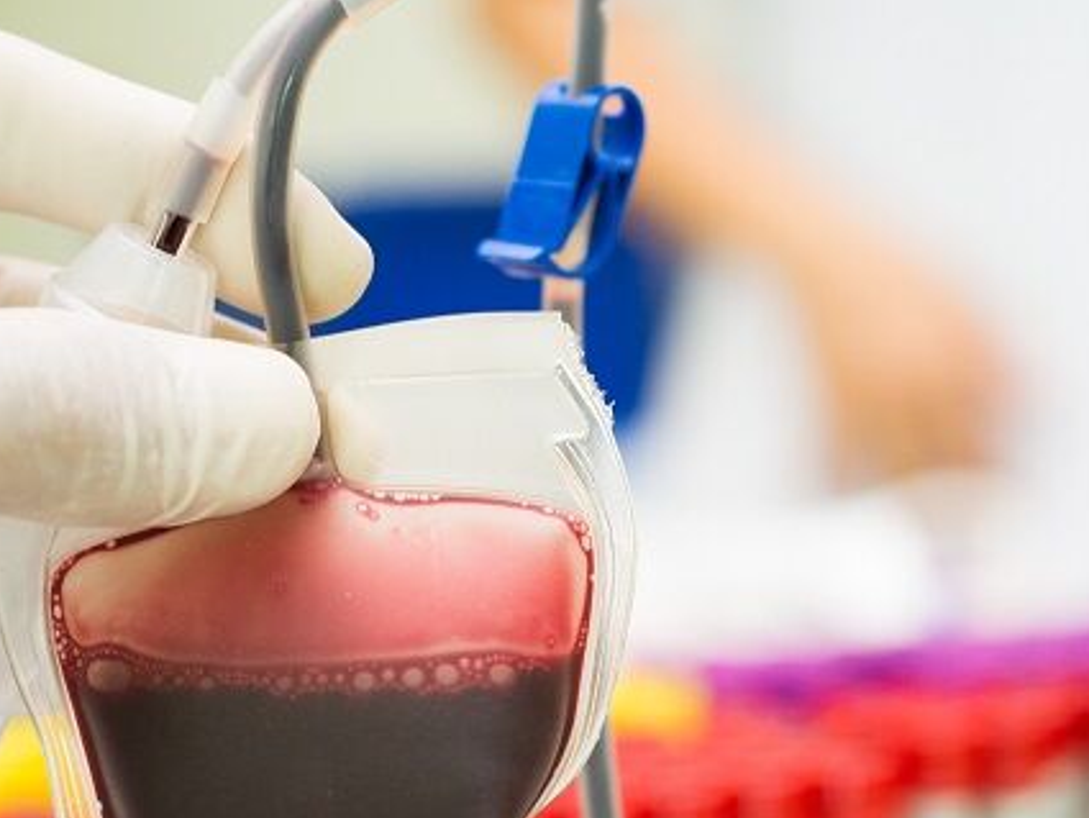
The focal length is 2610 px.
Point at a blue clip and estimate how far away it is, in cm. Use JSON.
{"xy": [570, 180], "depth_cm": 34.1}
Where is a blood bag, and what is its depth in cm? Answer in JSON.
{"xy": [360, 806], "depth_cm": 33.1}
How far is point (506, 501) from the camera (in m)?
0.336
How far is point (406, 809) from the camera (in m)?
0.332
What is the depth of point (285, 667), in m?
0.329
